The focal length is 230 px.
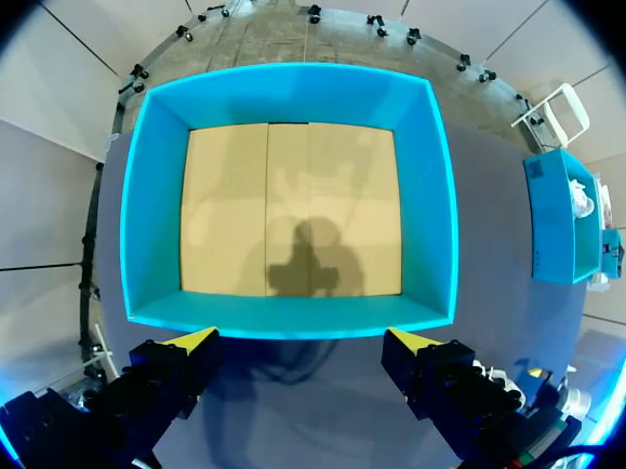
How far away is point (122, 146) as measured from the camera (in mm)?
328

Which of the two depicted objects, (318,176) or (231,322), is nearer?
(231,322)

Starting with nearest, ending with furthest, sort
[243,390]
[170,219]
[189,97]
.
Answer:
1. [189,97]
2. [170,219]
3. [243,390]

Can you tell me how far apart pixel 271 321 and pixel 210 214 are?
0.199 m

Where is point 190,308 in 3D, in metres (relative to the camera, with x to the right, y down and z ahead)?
(-0.150, 0.090, 0.242)

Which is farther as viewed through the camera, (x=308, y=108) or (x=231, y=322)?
(x=308, y=108)

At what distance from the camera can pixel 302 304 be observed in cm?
29.9

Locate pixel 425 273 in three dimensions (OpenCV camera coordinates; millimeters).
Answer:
(147, 50, 269)

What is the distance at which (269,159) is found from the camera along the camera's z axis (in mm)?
340

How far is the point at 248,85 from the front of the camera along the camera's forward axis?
0.245 m

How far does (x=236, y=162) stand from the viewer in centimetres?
33.7

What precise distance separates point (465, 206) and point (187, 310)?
47.9cm

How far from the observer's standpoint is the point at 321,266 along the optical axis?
1.099ft

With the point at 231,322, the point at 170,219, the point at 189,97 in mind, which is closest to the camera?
the point at 231,322

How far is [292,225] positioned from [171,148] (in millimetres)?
227

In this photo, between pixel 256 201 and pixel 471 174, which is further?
pixel 471 174

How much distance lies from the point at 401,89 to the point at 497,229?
346 millimetres

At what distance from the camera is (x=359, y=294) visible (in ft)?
1.101

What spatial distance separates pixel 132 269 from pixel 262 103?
0.281 metres

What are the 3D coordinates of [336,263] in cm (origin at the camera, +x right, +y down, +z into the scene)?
(3.5, 4.2, 33.6)

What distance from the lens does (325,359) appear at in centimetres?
33.4

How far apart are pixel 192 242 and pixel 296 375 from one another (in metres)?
0.277

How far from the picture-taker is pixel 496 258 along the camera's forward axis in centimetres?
36.1
